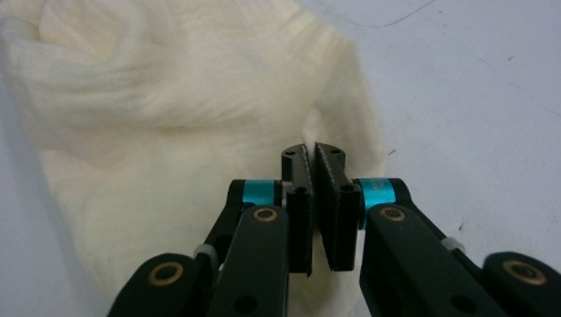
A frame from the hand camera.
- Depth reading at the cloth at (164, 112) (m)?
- ~0.130 m
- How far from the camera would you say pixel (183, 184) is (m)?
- ~0.118 m
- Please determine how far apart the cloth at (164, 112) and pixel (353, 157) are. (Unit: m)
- ~0.086 m
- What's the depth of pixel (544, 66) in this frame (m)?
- ~0.148 m
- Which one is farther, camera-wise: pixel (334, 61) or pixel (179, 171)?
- pixel (334, 61)
